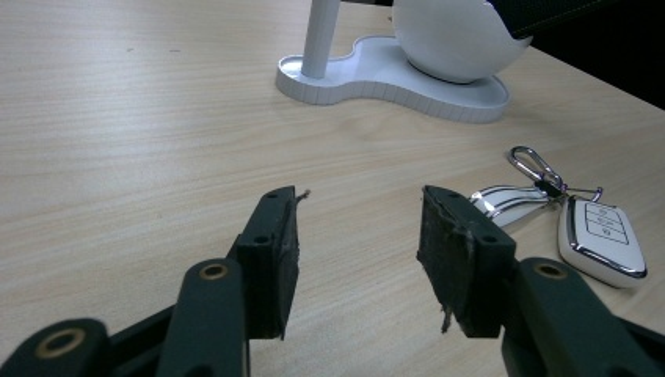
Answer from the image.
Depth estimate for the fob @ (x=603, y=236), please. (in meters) Close to 0.192 meters.
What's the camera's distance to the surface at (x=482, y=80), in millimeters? The surface at (x=482, y=80) sits about 359 millimeters away.
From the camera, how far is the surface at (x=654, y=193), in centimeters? About 28.4 centimeters.
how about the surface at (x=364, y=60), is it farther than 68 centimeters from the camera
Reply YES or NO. NO
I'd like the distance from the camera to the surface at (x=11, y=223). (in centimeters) 13.5 centimeters.
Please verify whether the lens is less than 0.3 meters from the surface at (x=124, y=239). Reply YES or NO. YES
